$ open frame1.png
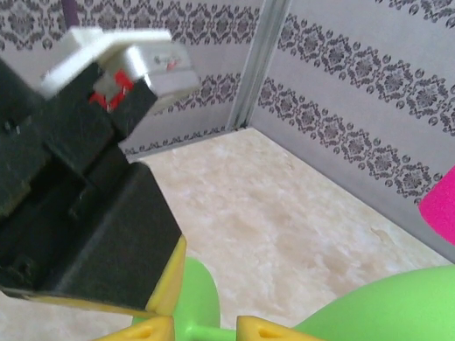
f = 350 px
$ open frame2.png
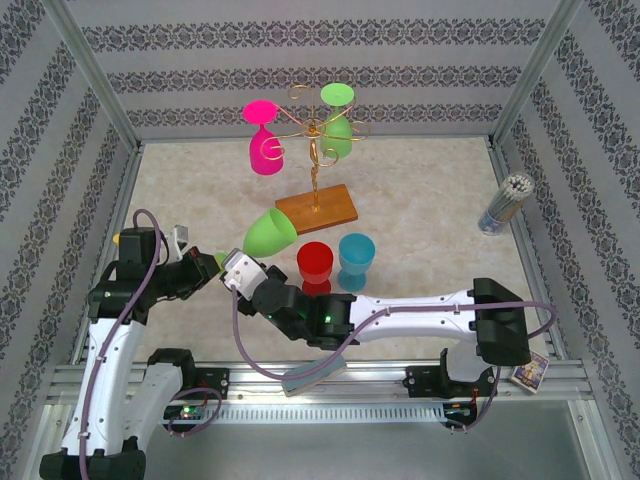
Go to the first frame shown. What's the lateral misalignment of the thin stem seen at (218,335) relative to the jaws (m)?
right 0.006
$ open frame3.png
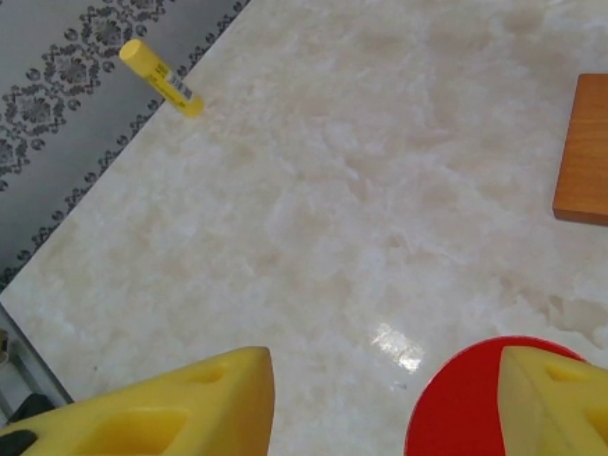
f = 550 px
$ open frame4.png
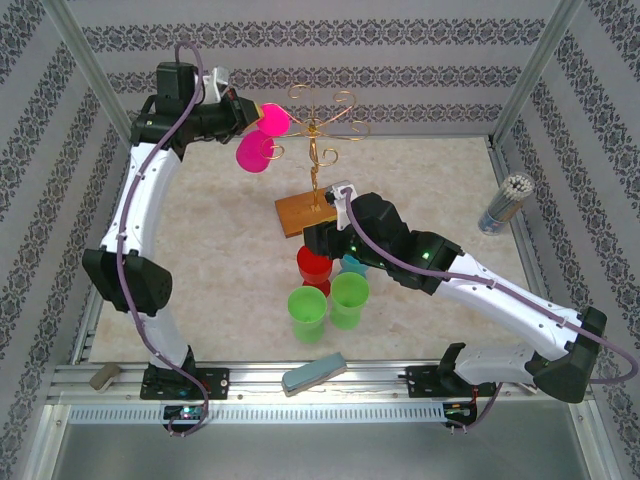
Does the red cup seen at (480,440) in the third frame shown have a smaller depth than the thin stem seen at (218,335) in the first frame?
no
